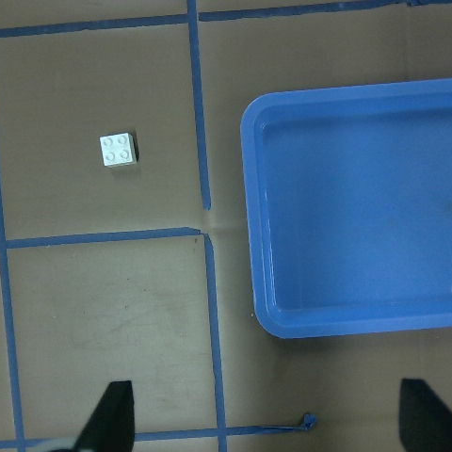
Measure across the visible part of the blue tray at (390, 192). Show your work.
Physical size ≈ 26.1 cm
Edge pixels: (385, 84), (404, 329)
Apparent size = √((404 − 385)² + (329 − 84)²) = 246 px
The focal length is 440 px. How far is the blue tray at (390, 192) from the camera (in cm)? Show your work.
Depth = focal length × physical size / apparent size = 440 × 26.1 / 246 = 46.7 cm
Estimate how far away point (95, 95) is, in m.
0.497
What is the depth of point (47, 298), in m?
0.509
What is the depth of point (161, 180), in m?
0.501
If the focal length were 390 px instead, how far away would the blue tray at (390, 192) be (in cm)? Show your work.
Depth = focal length × physical size / apparent size = 390 × 26.1 / 246 = 41.4 cm
